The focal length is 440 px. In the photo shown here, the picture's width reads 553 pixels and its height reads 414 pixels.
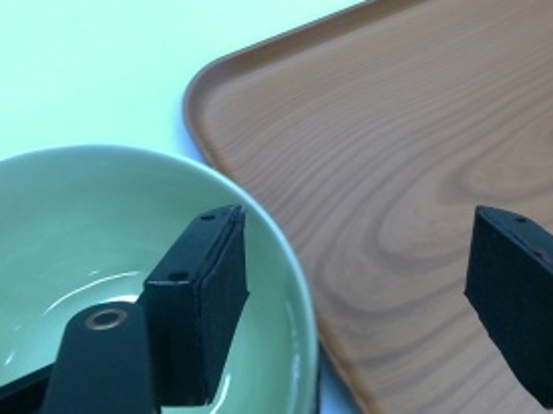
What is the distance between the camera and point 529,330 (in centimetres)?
7.5

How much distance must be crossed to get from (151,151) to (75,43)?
14.5cm

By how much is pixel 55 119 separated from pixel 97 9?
7.5 cm

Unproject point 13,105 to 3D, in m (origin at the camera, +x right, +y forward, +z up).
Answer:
(-0.126, 0.223, 0.049)

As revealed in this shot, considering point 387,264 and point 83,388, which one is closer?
point 83,388

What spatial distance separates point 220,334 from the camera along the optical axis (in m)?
0.082

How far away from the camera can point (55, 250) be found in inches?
6.09

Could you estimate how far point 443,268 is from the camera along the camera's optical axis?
189 millimetres

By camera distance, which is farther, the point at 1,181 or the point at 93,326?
the point at 1,181

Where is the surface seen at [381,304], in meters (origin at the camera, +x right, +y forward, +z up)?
(0.045, 0.182, -0.042)

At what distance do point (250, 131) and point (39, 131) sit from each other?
0.099m

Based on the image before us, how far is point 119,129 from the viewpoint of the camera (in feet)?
0.718

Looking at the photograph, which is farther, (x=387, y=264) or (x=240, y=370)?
(x=387, y=264)

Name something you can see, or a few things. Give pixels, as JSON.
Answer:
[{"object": "green bowl", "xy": [79, 298]}]

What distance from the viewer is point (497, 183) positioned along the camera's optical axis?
0.208m

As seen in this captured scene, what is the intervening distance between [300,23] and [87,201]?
168 mm

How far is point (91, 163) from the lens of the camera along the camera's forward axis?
13.6 centimetres

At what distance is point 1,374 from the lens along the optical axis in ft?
0.518
